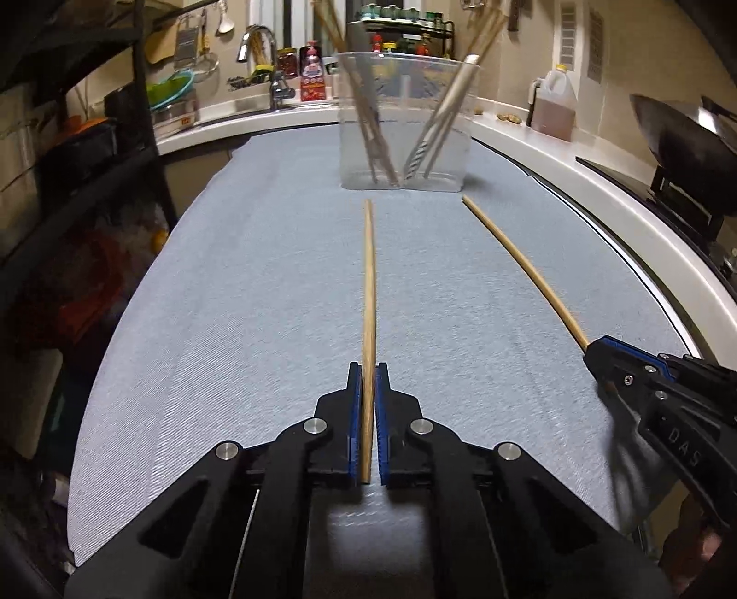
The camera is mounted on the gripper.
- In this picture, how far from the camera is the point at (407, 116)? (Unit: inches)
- Roughly 10.0 inches
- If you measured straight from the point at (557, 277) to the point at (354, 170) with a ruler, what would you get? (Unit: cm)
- Roughly 23.4 centimeters
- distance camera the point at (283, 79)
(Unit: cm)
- Roughly 81.7 centimeters
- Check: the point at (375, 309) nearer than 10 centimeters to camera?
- No
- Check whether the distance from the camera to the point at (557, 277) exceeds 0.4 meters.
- No
